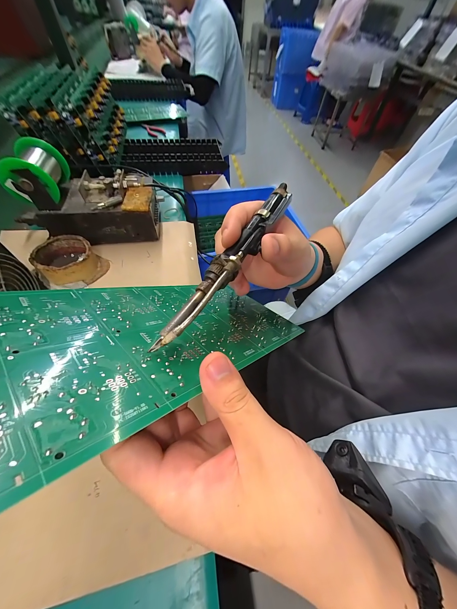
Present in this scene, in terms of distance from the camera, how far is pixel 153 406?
0.106 m

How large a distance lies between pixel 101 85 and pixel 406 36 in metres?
2.488

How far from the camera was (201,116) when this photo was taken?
1264 millimetres

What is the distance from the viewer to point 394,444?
6.86 inches

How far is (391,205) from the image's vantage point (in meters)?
0.250

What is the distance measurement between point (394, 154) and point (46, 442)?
250.7 centimetres

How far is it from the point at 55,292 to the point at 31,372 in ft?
0.272

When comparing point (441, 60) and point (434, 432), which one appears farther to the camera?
point (441, 60)

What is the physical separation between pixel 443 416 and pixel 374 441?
0.061 m

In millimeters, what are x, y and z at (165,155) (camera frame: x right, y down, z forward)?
(-163, -388, 573)

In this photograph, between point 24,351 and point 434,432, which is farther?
point 434,432

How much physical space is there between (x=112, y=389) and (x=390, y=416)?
0.735ft

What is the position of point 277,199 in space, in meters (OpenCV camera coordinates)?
(0.048, -0.102, 0.209)

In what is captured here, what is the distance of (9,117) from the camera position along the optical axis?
416mm

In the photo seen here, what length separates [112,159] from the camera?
1.625 feet

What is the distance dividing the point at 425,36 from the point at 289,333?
8.919 feet

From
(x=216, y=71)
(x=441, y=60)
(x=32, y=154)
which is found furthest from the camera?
(x=441, y=60)

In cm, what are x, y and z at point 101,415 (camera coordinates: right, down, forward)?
(-5.5, 4.9, 9.4)

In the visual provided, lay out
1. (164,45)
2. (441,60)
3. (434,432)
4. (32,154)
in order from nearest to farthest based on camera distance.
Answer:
(434,432)
(32,154)
(164,45)
(441,60)

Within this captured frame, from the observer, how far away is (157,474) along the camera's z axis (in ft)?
0.348

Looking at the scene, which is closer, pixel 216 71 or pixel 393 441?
pixel 393 441

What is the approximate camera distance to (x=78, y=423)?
8.8cm

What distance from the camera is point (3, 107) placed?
41.5cm
